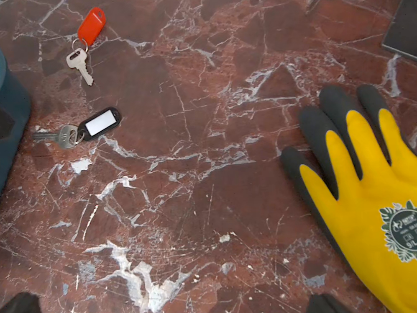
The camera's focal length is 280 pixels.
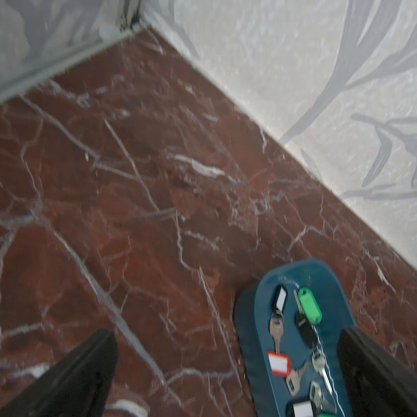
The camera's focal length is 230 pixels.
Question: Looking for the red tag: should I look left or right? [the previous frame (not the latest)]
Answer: Left

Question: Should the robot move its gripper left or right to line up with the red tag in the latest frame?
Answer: Right

